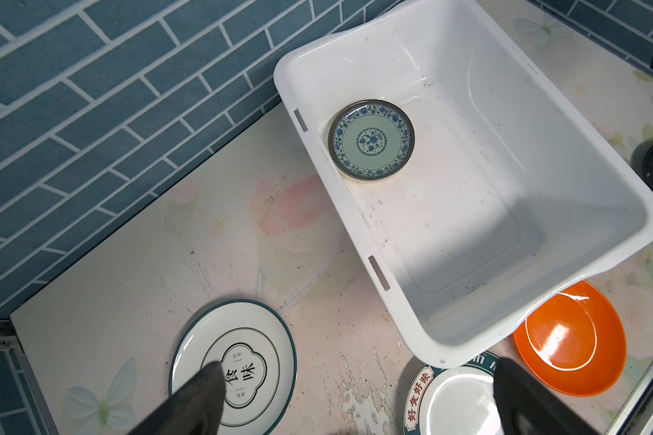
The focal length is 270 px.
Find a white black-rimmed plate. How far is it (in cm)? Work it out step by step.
Position in the image: (239, 334)
Endpoints: (190, 327), (287, 405)
Size in pixels = √((287 − 190)² + (405 − 327)²) = 124 px
Actual size ≈ 17.8 cm
Depth = focal length × actual size ÷ size in pixels = 270 × 17.8 ÷ 124 = 38.8 cm
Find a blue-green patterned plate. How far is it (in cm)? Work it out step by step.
Position in the image: (372, 132)
Endpoints: (371, 99), (371, 181)
Size in pixels = 181 − 99 = 82 px
Actual size ≈ 14.3 cm
Depth = focal length × actual size ÷ size in pixels = 270 × 14.3 ÷ 82 = 47.1 cm
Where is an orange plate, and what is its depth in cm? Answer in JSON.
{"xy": [570, 339], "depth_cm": 39.3}
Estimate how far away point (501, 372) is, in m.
0.086
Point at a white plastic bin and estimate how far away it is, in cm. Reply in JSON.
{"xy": [513, 208], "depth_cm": 45.2}
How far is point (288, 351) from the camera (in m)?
0.397
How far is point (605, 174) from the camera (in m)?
0.327
